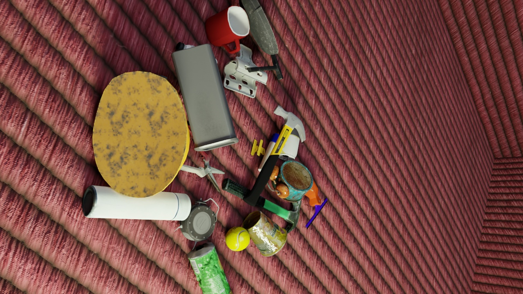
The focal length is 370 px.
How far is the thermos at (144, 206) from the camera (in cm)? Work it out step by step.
Edges: (82, 201), (191, 206)
Real size parallel to the image plane ≈ 24.2 cm
Size in the image = sqrt((191 - 82)^2 + (206 - 201)^2) = 109 px
Depth = focal length * real size / size in the image = 370 * 24.2 / 109 = 82.1 cm
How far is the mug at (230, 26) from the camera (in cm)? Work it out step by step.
Edges: (231, 6), (231, 53)
Real size parallel to the image plane ≈ 13.2 cm
Size in the image = 53 - 6 = 47 px
Depth = focal length * real size / size in the image = 370 * 13.2 / 47 = 103.9 cm
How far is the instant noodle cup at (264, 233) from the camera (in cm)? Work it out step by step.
Edges: (252, 212), (279, 251)
Real size parallel to the image plane ≈ 13.5 cm
Size in the image = sqrt((279 - 252)^2 + (251 - 212)^2) = 47 px
Depth = focal length * real size / size in the image = 370 * 13.5 / 47 = 106.3 cm
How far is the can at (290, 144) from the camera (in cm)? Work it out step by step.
Edges: (296, 129), (282, 160)
Real size parallel to the image plane ≈ 10.7 cm
Size in the image = sqrt((296 - 282)^2 + (160 - 129)^2) = 34 px
Depth = focal length * real size / size in the image = 370 * 10.7 / 34 = 116.4 cm
